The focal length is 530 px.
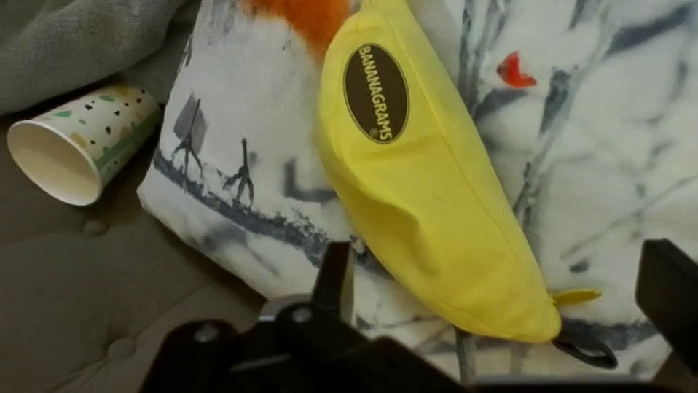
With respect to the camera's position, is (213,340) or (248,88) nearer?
(213,340)

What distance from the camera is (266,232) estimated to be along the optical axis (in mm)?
353

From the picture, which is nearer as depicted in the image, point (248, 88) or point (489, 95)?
point (489, 95)

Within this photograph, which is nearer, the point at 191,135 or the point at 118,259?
the point at 191,135

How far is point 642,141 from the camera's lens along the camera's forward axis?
0.255m

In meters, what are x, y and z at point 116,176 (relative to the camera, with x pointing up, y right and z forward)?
(0.019, -0.223, 0.541)

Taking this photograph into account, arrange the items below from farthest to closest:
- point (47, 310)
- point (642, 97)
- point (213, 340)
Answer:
point (47, 310) > point (642, 97) > point (213, 340)

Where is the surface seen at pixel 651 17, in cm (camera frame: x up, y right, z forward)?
(8.6, 14.5, 24.4)

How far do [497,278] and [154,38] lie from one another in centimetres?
37.4

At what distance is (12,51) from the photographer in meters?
0.496

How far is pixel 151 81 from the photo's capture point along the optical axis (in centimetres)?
52.6

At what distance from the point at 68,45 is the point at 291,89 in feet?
0.891

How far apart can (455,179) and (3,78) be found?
44.8 cm

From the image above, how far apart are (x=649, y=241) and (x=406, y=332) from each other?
19.9 centimetres

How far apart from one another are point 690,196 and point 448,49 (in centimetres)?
14.8

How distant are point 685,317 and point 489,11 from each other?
0.191 m

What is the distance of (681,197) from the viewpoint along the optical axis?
0.262m

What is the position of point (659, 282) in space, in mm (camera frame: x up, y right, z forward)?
(-24, 85, 140)

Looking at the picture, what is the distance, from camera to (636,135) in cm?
25.5

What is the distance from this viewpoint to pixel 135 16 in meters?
0.462

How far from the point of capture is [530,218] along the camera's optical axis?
282 millimetres

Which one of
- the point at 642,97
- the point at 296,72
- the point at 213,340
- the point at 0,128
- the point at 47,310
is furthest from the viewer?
the point at 0,128

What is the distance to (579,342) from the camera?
0.293m
